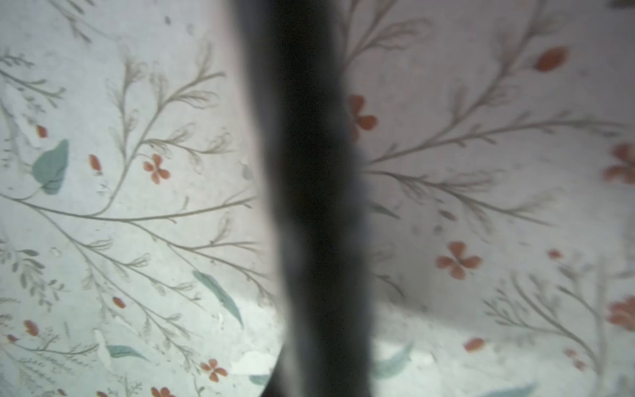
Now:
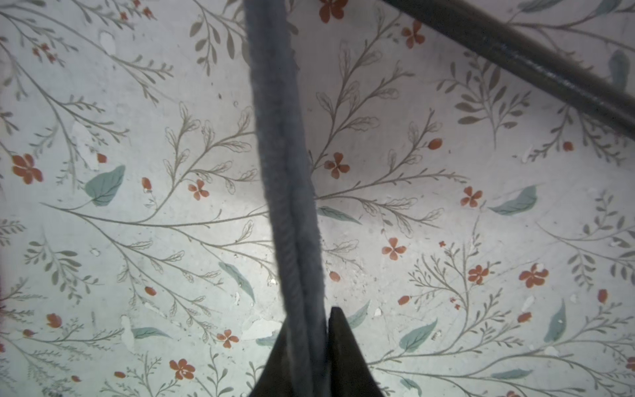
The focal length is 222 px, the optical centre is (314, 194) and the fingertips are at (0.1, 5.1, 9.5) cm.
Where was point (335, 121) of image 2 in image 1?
[349, 37]
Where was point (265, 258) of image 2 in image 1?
[252, 267]
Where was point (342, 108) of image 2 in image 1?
[361, 10]
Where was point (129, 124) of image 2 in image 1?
[63, 81]
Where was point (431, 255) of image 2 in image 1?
[531, 273]
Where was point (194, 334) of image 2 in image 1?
[174, 359]
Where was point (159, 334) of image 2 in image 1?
[135, 355]
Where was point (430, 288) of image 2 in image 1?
[525, 330]
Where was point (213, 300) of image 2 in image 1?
[191, 320]
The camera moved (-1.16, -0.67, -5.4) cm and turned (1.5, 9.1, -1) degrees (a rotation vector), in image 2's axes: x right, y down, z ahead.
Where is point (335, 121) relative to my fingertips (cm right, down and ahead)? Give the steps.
In image 1: (349, 37)
Lens distortion: small
With the camera's turn undone = (349, 37) rotated by (-1.5, -9.1, 1) degrees = (316, 48)
Disparity in y = 48 − 121 = -73 px
Pixels from centre = 48 − 194 = -146 px
Depth = (focal length × move down − pixels from centre × move ahead) / disparity = (222 × (-0.67) − (-146) × (-5.4)) / (-73) = (-148.74 − 788.4) / (-73) = -937.14 / (-73) = 12.8 cm
Right of the camera ≈ 1.2 cm
Down from the camera ≈ -3.9 cm
Offset = (right, down, depth) − fingertips = (1.2, -3.9, 12.8) − (0.1, 5.1, 9.5) = (1.1, -9.0, 3.3) cm
Between the fingers? no
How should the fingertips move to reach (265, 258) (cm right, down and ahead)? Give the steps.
In image 1: (252, 267)
Lens distortion: small
With the camera's turn undone = (252, 267) rotated by (-1.5, -9.1, 1) degrees = (210, 277)
Disparity in x = 210 − 265 = -55 px
Pixels from centre = 210 − 314 = -104 px
Depth = (focal length × move right − pixels from centre × move ahead) / disparity = (222 × (-1.16) − (-104) × (-5.4)) / (-55) = (-257.52 − 561.6) / (-55) = -819.12 / (-55) = 14.9 cm
Right of the camera ≈ -3.3 cm
Down from the camera ≈ 4.0 cm
Offset = (right, down, depth) − fingertips = (-3.3, 4.0, 14.9) − (0.1, 5.1, 9.5) = (-3.4, -1.1, 5.4) cm
Between the fingers? no
